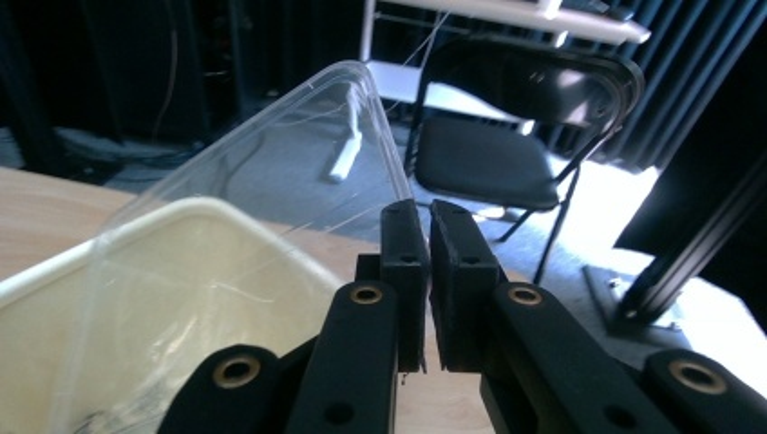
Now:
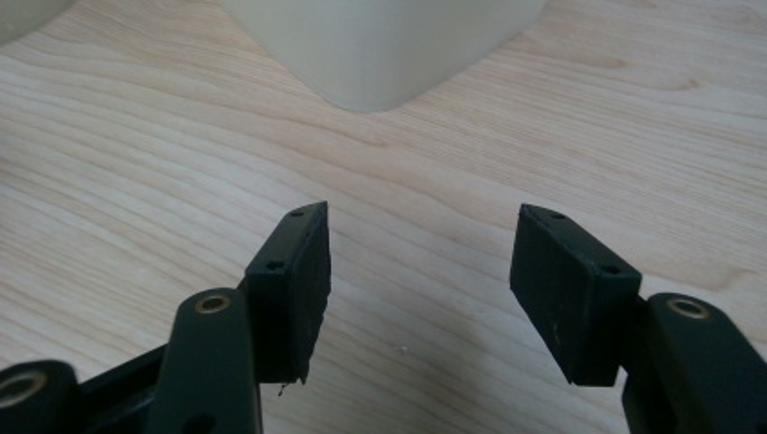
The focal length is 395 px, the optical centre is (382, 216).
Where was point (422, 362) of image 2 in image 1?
out of view
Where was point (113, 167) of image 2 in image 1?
out of view
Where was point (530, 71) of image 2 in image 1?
out of view
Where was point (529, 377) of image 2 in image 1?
out of view
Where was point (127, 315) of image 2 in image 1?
out of view
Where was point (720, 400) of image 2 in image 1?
on the gripper
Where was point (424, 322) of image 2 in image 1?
out of view
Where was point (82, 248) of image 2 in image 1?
out of view
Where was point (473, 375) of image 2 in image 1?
out of view
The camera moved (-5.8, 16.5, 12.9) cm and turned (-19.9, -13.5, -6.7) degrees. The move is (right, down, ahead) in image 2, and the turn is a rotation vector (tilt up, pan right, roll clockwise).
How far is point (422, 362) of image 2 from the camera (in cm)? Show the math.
Match in image 1: out of view, so can't triangulate
Depth ≈ 11.8 cm
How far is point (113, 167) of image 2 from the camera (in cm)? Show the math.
Match in image 1: out of view, so can't triangulate
Depth ≈ 15.1 cm
